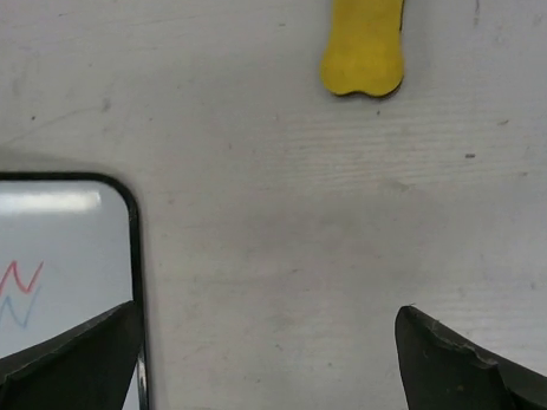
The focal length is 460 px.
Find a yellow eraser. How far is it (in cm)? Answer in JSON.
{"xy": [366, 34], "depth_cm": 22.1}
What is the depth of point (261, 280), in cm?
26.8
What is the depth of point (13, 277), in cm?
30.4
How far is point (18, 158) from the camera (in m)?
0.290
